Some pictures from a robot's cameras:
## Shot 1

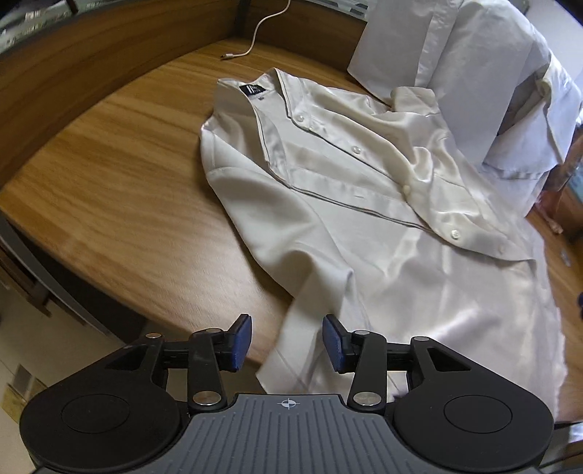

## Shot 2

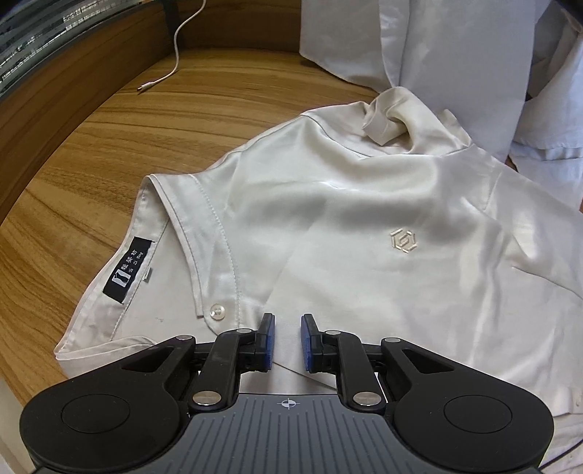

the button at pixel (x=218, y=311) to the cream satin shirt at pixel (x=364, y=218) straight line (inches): 5.1
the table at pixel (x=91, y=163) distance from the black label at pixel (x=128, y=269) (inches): 7.0
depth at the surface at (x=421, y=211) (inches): 8.1
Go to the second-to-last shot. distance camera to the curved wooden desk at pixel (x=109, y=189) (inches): 7.8
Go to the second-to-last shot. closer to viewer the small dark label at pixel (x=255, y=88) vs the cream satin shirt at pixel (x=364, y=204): cream satin shirt
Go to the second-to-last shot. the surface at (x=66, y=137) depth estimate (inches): 8.5
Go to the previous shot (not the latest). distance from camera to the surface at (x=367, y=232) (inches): 9.8
